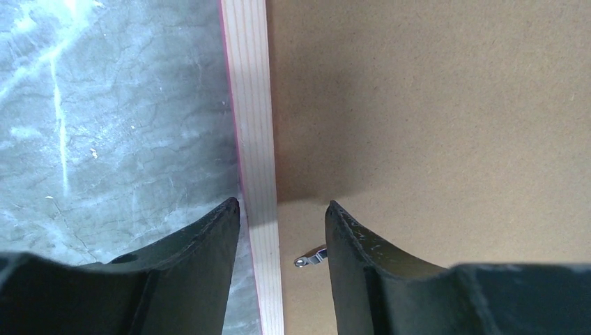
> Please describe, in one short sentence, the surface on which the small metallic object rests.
The object rests on a plain brown surface.
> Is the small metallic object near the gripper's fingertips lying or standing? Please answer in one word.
Lying
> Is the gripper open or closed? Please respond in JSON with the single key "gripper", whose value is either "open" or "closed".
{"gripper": "open"}
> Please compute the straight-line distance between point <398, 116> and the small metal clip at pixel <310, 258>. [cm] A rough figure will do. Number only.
10
